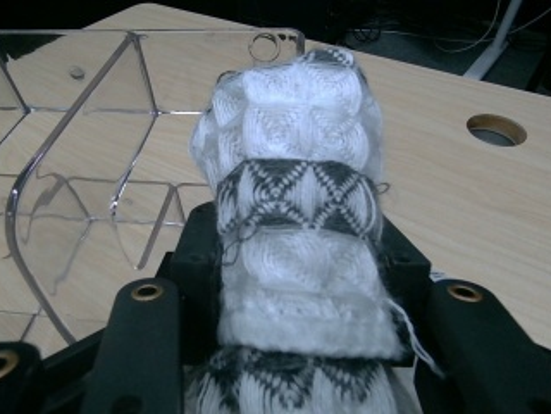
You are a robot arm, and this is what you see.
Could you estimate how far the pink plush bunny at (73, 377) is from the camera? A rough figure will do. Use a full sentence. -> The camera can't see the pink plush bunny from here.
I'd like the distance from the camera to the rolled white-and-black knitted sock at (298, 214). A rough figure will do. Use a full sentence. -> The z-distance from the camera to the rolled white-and-black knitted sock at (298, 214) is 7 cm.
